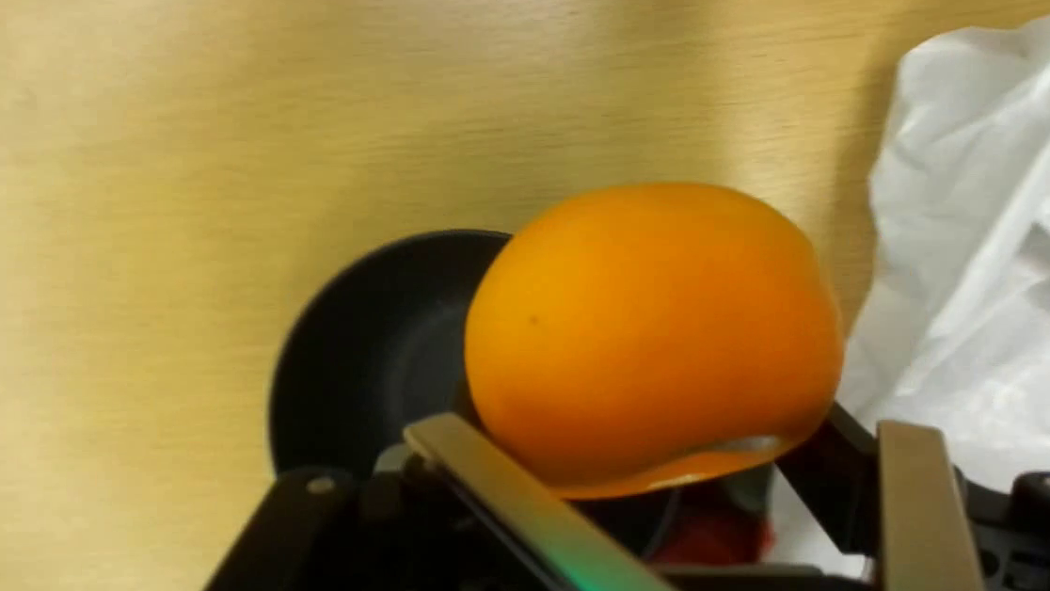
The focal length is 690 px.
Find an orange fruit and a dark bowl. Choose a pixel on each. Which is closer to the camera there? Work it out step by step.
Orange fruit: at (656, 326), depth: about 11.9 cm
Dark bowl: at (372, 371), depth: about 33.2 cm
Compare the depths: 11.9 < 33.2
Closer to the camera: orange fruit
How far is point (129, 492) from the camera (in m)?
0.387
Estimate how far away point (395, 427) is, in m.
0.341
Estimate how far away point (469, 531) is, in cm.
10.0
